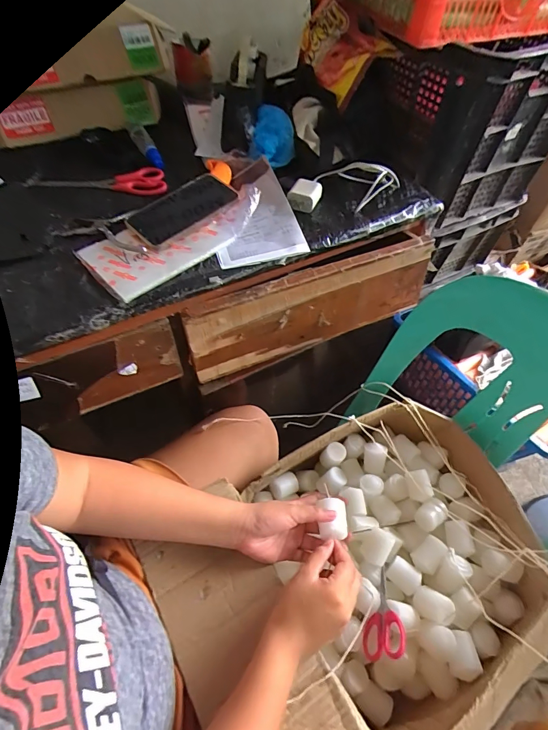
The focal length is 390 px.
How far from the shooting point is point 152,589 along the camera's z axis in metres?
0.474

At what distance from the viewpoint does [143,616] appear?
1.369ft

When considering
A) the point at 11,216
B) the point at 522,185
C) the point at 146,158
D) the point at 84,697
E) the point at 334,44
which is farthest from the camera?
the point at 522,185

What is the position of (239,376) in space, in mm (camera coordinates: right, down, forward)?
(-56, 18, 637)

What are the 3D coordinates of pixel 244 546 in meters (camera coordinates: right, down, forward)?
(-0.035, 0.218, 0.465)

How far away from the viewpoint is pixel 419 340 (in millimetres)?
635

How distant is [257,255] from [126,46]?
42.5cm

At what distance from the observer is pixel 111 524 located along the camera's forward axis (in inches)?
17.44

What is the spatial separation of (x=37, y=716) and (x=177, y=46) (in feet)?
3.005

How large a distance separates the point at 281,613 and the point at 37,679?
239 mm

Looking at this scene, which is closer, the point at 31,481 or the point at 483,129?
the point at 31,481

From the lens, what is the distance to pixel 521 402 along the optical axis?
583 millimetres

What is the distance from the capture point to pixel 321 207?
23.93 inches

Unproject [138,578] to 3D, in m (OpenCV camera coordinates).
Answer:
(-0.166, 0.261, 0.475)

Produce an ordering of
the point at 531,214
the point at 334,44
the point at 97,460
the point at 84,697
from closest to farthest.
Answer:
the point at 84,697 < the point at 97,460 < the point at 334,44 < the point at 531,214

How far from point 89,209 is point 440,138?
59.0 cm

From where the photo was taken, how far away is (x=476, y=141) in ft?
2.185

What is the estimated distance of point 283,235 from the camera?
543mm

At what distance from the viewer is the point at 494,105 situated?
617 mm

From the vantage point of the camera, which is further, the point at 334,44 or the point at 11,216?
the point at 334,44

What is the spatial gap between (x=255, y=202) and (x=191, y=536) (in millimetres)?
457

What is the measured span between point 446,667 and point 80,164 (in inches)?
35.43
